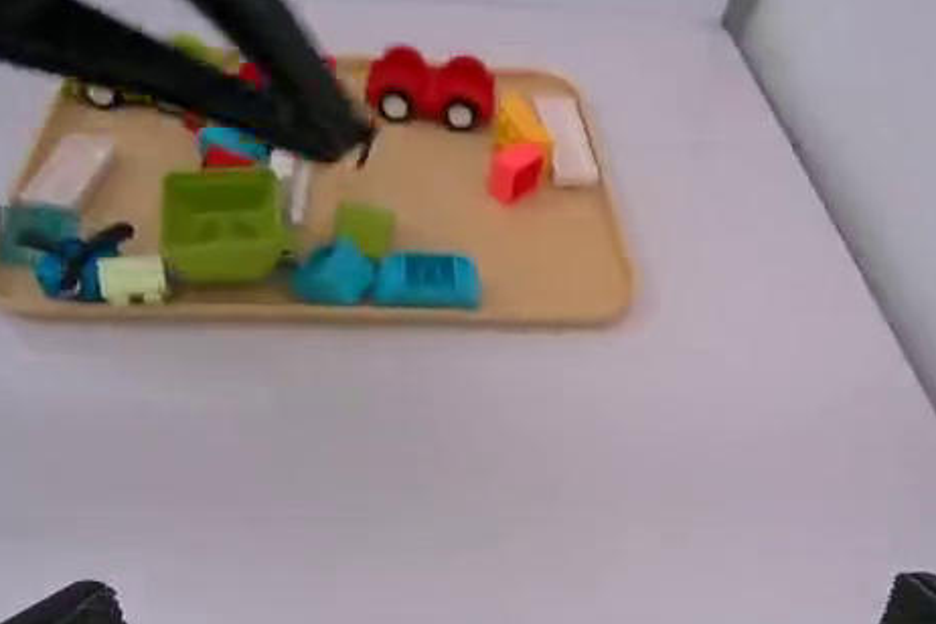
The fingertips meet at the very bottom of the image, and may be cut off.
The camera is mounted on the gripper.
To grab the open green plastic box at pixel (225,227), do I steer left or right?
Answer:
Left.
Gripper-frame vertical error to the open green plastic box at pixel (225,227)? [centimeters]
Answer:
Down by 7.7 centimetres.
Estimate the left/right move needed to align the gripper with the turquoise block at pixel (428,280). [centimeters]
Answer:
Left by 4.4 centimetres.
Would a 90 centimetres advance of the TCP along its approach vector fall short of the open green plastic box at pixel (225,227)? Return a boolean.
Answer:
False
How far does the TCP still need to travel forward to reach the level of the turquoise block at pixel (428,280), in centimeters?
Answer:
35.9 centimetres.
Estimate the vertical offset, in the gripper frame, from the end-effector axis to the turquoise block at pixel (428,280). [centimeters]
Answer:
Down by 10.3 centimetres.
